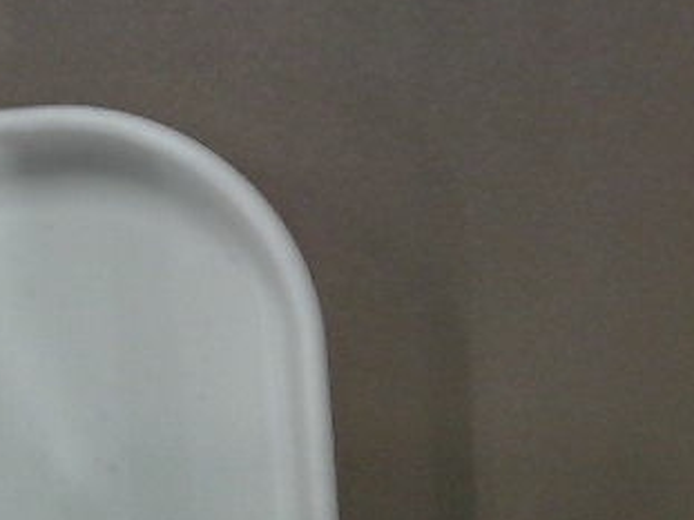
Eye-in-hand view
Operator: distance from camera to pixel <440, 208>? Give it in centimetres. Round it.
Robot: about 15 cm
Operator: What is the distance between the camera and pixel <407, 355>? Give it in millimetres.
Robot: about 150 mm
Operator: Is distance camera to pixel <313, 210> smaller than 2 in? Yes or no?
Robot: no
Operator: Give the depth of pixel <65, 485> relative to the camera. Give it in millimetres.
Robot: about 149 mm
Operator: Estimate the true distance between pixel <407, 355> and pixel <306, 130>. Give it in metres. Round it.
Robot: about 0.04 m
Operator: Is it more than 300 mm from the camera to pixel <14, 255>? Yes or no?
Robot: no
